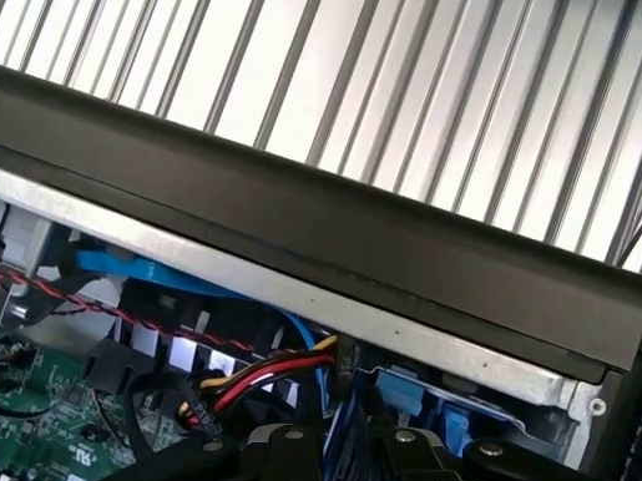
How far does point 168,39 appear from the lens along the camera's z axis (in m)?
0.368

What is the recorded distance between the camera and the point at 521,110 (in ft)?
1.097

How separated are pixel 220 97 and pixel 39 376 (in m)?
0.233

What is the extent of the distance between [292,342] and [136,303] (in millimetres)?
80

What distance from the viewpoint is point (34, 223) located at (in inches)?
9.72

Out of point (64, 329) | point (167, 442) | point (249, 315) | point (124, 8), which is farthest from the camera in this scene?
point (124, 8)

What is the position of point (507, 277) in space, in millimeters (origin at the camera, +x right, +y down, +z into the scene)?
(57, 11, 151)

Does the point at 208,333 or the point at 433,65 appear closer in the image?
the point at 208,333

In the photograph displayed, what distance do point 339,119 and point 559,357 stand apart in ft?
0.787

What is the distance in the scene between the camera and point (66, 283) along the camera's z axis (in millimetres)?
204

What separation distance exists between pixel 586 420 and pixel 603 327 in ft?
0.092

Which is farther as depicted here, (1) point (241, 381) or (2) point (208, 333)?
(2) point (208, 333)

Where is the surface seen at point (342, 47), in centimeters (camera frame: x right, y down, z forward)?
(1.5, -13.6, 35.4)

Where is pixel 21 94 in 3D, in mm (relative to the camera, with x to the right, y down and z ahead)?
(-111, -54, 179)

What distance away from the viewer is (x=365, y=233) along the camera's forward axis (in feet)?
0.514

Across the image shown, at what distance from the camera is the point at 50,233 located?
7.08 inches

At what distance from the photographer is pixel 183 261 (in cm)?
16.4

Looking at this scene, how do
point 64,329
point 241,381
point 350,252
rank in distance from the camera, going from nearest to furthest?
point 241,381
point 350,252
point 64,329

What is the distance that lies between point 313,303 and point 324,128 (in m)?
0.214

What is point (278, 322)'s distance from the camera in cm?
22.0

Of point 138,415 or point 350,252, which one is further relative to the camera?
point 138,415

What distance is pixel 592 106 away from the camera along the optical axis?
330 millimetres

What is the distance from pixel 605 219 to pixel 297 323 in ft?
0.742
